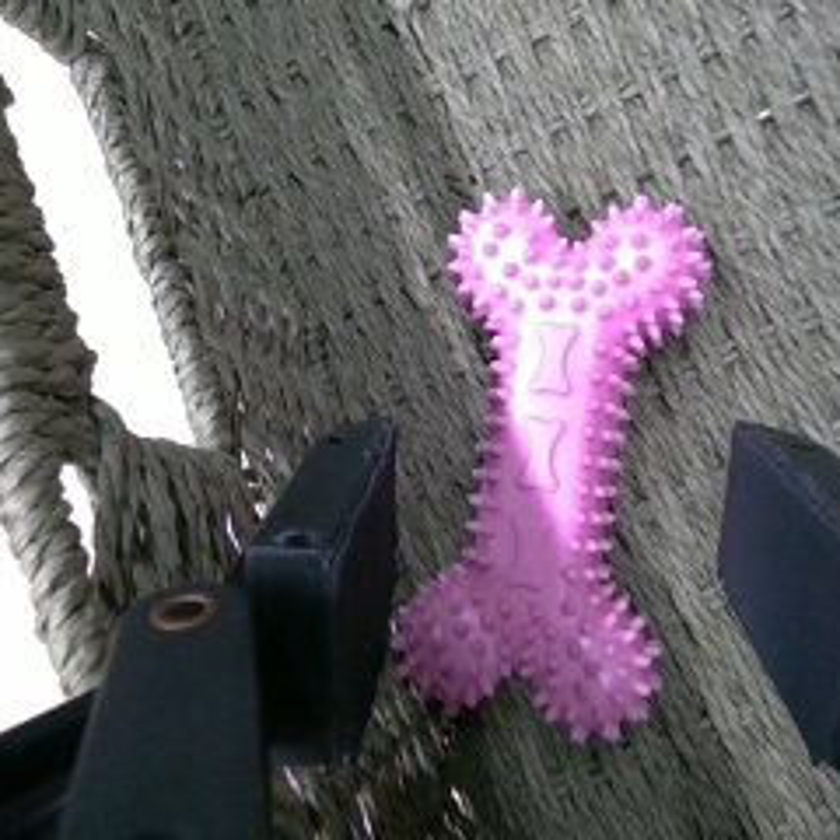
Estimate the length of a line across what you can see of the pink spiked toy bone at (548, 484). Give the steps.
Actual size ≈ 9.3 cm
Edges: (525, 677), (577, 243)
Apparent size = √((577 − 525)² + (677 − 243)²) = 437 px
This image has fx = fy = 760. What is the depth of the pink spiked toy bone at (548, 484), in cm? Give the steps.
Depth = focal length × actual size / apparent size = 760 × 9.3 / 437 = 16.2 cm
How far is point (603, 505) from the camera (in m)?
0.17
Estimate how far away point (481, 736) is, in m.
0.19
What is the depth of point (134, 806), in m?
0.05
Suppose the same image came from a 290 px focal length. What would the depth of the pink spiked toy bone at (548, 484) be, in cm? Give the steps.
Depth = focal length × actual size / apparent size = 290 × 9.3 / 437 = 6.2 cm
